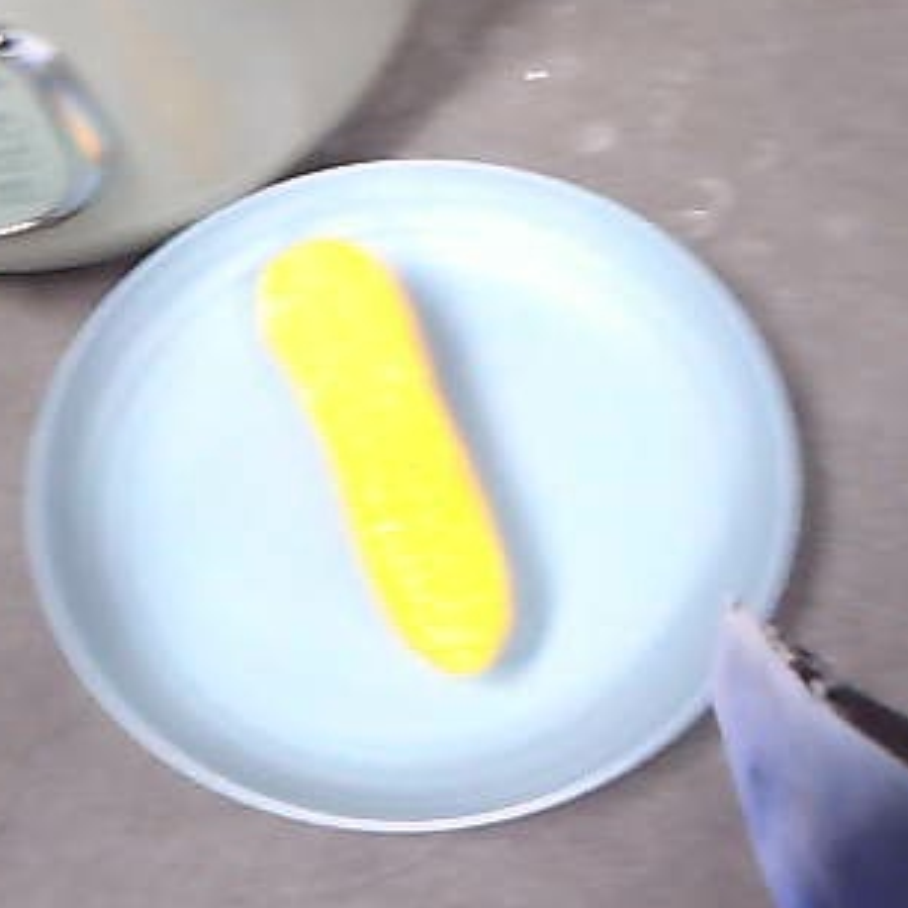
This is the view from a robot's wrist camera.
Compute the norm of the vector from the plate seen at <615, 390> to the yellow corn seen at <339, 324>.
Approximately 8.1 cm.
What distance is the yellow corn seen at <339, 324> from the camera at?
Approximately 36.0 cm.
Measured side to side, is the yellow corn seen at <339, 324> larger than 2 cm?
Yes.
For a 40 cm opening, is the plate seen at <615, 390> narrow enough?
Yes.
